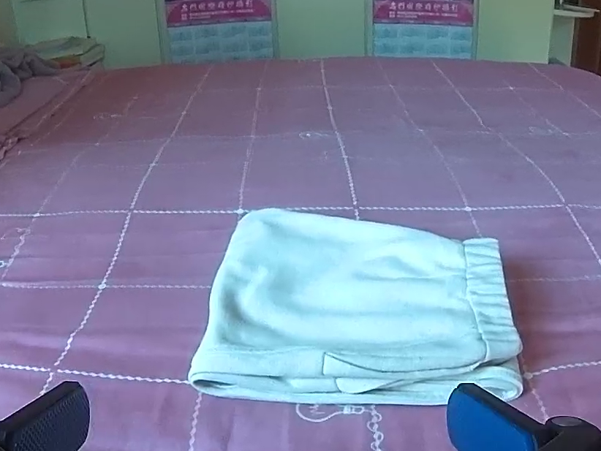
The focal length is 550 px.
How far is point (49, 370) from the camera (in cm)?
51.2
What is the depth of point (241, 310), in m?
0.531
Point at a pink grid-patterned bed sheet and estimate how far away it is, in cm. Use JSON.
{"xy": [526, 161], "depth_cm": 81.6}
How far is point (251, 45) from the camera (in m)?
1.960
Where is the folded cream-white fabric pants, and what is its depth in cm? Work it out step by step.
Pixel: (362, 307)
Opposite edges: (209, 299), (515, 325)
Size in pixels = sqrt((515 - 209)^2 + (325 - 299)^2) = 307 px
Physical size: about 29.4 cm
Distance from the camera = focal length * physical size / size in pixels = 550 * 29.4 / 307 = 52.7 cm
